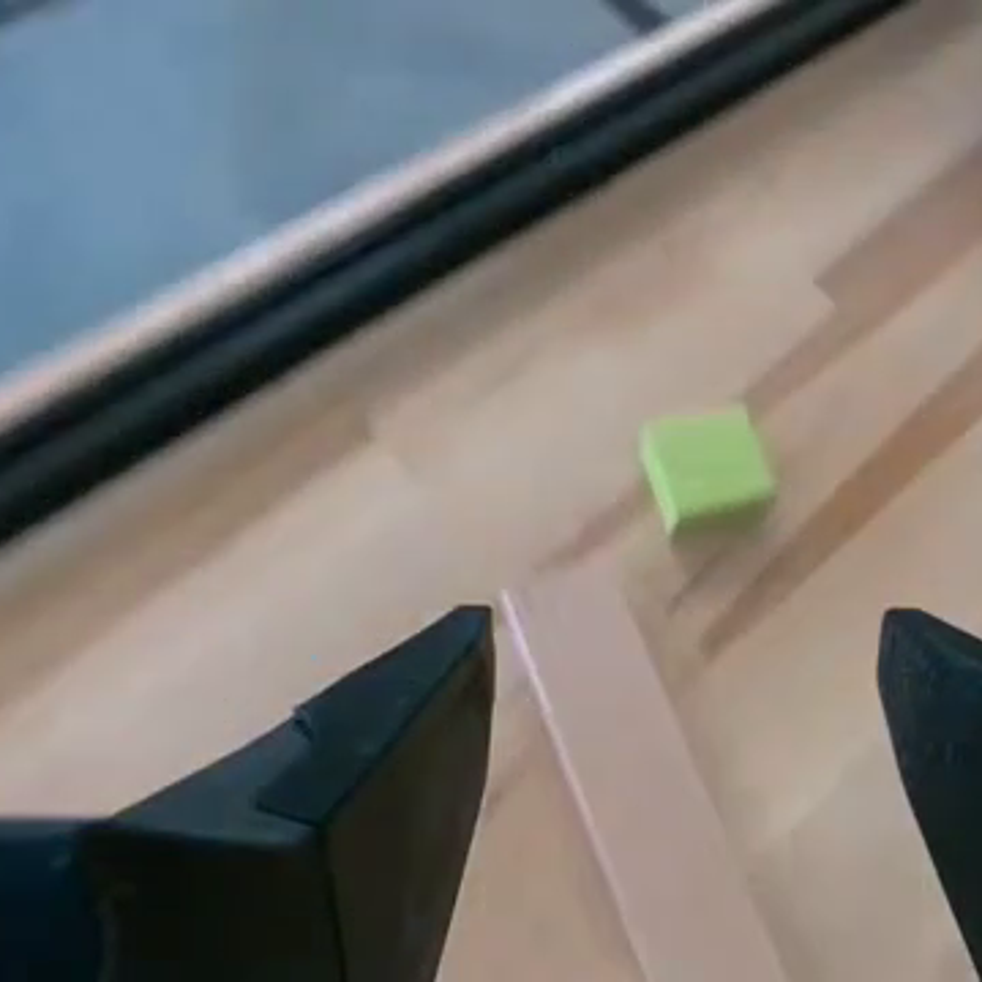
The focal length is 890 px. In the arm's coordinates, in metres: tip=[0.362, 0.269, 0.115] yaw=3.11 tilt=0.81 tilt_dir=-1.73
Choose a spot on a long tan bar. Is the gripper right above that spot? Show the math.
Long tan bar: pixel (631, 778)
Going straight down, the gripper lands at: (601, 791)
Offset right in the picture ≈ 0.008 m
Offset up in the picture ≈ 0.003 m
Picture right, in the arm's axes = (cos(yaw), sin(yaw)) = (cos(3.11), sin(3.11)) = (-1.000, 0.032)
Picture up, in the arm's axes = (-sin(yaw), cos(yaw)) = (-0.032, -1.000)
Move = offset right × picture right + offset up × picture up = 0.008 × (-1.000, 0.032) + 0.003 × (-0.032, -1.000) = (-0.008, -0.003) m
New position = tip + move = (0.362, 0.269) + (-0.008, -0.003) = (0.354, 0.266) m
Length of the move = √((-0.008)² + (-0.003)²) = 0.009 m
Lined up (within 0.02 m)? 0.009 < 0.02, so yes
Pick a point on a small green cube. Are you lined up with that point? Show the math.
Small green cube: pixel (705, 467)
Going straight down, the gripper lands at: (601, 791)
Offset right in the picture ≈ 0.027 m
Offset up in the picture ≈ 0.087 m
Picture right, in the arm's axes = (cos(yaw), sin(yaw)) = (cos(3.11), sin(3.11)) = (-1.000, 0.032)
Picture up, in the arm's axes = (-sin(yaw), cos(yaw)) = (-0.032, -1.000)
Move = offset right × picture right + offset up × picture up = 0.027 × (-1.000, 0.032) + 0.087 × (-0.032, -1.000) = (-0.030, -0.086) m
New position = tip + move = (0.362, 0.269) + (-0.030, -0.086) = (0.332, 0.183) m
Length of the move = √((-0.030)² + (-0.086)²) = 0.091 m
Lined up (within 0.02 m)? 0.091 ≥ 0.02, so no
